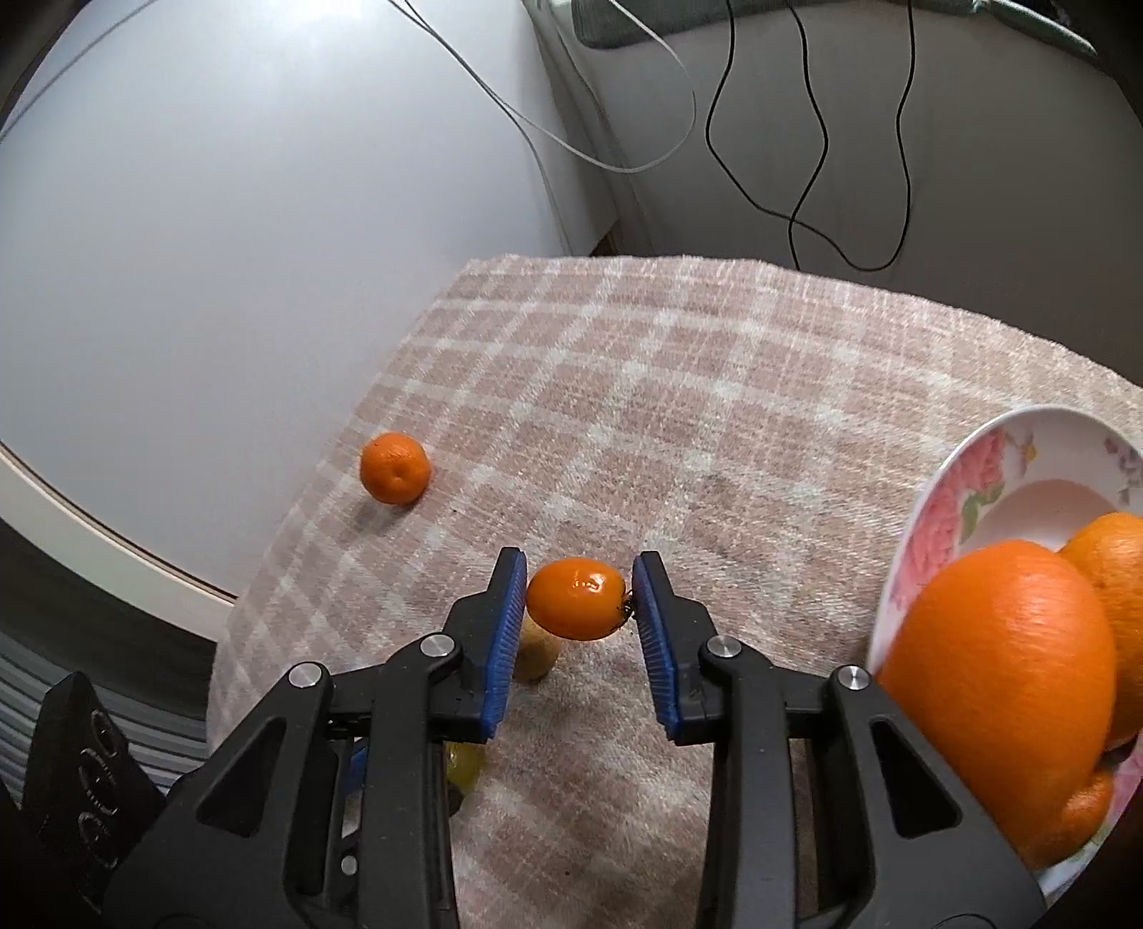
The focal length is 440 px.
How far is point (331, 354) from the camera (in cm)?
29.9
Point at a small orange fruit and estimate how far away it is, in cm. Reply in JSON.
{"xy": [394, 462], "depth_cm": 20.7}
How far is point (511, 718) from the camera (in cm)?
14.4
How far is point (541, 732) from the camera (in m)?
0.138
